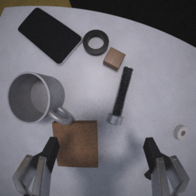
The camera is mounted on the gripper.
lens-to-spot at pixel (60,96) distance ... 23 centimeters.
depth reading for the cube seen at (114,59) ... 22 centimeters.
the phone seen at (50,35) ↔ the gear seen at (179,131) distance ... 34 centimeters.
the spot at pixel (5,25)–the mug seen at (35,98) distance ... 22 centimeters.
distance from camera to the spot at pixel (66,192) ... 28 centimeters.
